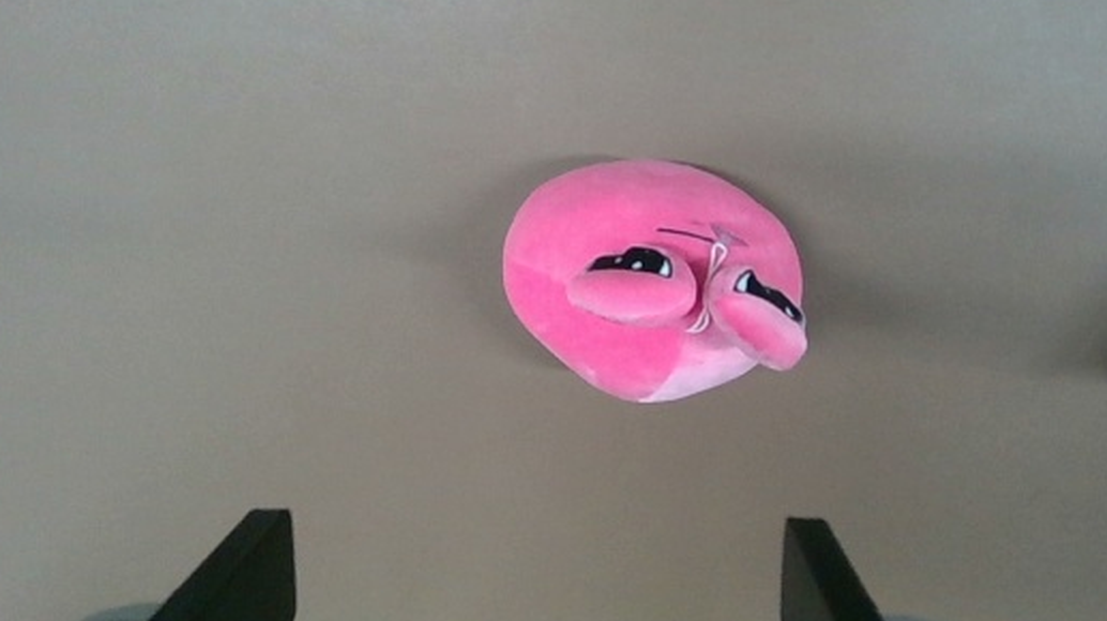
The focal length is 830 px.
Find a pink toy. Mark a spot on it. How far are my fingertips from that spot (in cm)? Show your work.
Where the fingertips would meet: at (538, 569), depth ≈ 16.4 cm
Pink toy: at (654, 277), depth ≈ 40.3 cm
Ahead = object depth - fingertip depth = 40.3 - 16.4 = 23.9 cm
Right of the fingertips ≈ 4.1 cm
Down from the fingertips ≈ -5.2 cm
Straight-line distance = √(ahead² + right² + down²) = √(23.9² + 4.1² + (-5.2)²) = 24.8 cm
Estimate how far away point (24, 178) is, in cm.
59.5
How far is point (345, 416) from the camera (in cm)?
63.1
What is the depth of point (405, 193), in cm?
58.5
